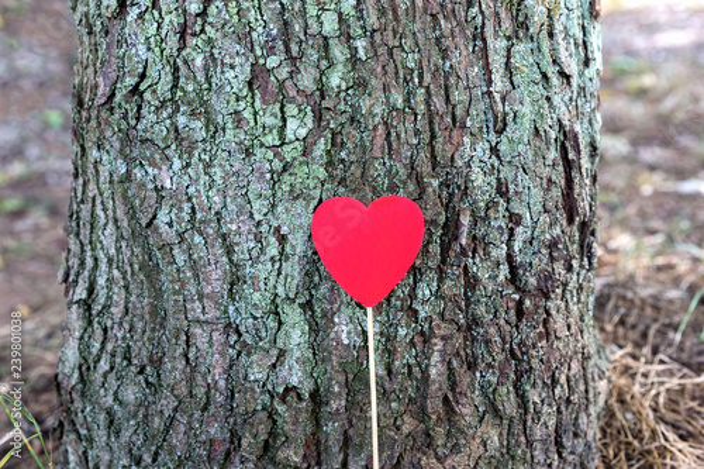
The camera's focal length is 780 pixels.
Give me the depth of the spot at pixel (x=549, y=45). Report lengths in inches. 23.1 in or so.
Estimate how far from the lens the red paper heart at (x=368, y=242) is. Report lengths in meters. Its depth is about 0.577 m.
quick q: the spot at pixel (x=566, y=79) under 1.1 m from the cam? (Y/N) Y
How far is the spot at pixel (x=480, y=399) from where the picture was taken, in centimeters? The camera is 61.8 cm from the spot at pixel (x=480, y=399).
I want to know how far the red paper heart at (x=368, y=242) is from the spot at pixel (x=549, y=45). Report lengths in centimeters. About 20.3 cm apart.
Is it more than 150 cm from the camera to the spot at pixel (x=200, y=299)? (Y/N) N
